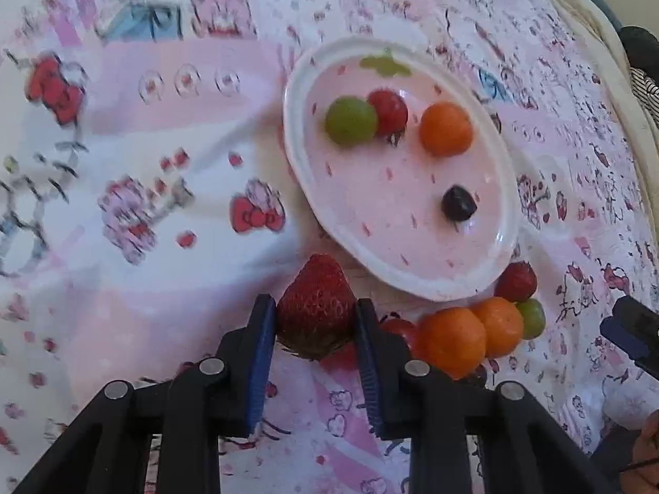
Is it wrong to say the red strawberry at (315, 313) isn't to the right of the orange fruit at (445, 131)?
=> no
Counting pixel rows from the top of the image, which of the orange fruit at (445, 131) or the red strawberry at (315, 313) has the higher row index?
=> the red strawberry
If the orange fruit at (445, 131) and the red strawberry at (315, 313) were towed in a line straight toward the camera, would the orange fruit at (445, 131) be in front?
=> no
Tearing strips off a print of this image starting at its top, which of the red strawberry at (315, 313) or the orange fruit at (445, 131) is torn away first?
=> the orange fruit
Which of the orange fruit at (445, 131) or the red strawberry at (315, 313) would come nearer the other if slid leftward in the camera's view?
=> the orange fruit
Consider two claims. First: the orange fruit at (445, 131) is farther from the lens than the red strawberry at (315, 313). Second: the red strawberry at (315, 313) is farther from the lens than the orange fruit at (445, 131). Which one is correct, the second claim or the first claim?
=> the first claim
